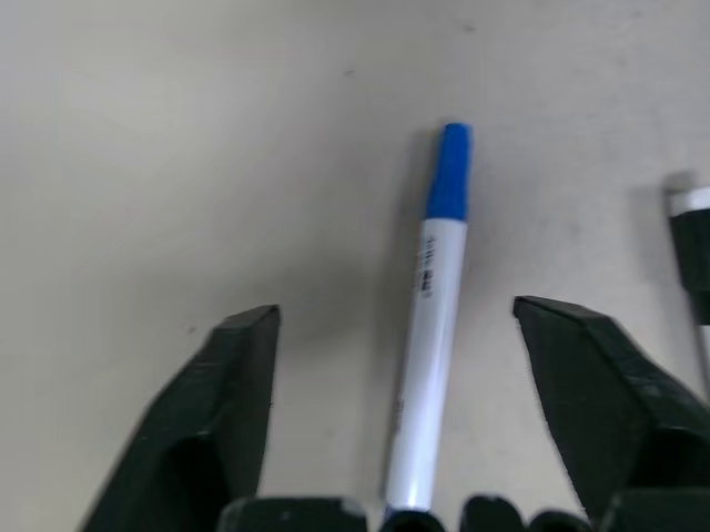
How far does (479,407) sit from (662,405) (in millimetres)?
81

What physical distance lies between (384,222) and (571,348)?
78 millimetres

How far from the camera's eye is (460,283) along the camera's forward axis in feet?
0.469

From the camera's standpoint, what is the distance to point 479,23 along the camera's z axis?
0.147 metres

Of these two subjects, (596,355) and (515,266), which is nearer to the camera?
(596,355)

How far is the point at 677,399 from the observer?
2.48 inches

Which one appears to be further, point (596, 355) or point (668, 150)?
point (668, 150)

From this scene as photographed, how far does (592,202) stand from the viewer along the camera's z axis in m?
0.140

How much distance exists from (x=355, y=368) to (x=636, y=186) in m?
0.108

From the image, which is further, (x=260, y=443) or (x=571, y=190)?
(x=571, y=190)

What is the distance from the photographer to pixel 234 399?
0.068m

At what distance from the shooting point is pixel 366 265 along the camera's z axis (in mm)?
146

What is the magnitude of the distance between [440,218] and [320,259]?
0.042 metres

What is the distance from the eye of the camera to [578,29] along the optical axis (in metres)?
0.144

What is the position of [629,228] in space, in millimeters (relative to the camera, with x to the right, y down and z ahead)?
(88, -13, 138)

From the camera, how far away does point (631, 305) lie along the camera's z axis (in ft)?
0.448

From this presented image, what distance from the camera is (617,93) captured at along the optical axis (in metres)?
0.141

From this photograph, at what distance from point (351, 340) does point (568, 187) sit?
0.087 meters

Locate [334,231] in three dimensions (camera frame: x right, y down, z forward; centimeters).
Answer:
(-0.7, -1.2, 14.8)

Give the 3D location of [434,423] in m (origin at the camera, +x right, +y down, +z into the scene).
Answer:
(0.024, 0.047, 0.132)

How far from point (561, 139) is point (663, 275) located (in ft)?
0.177
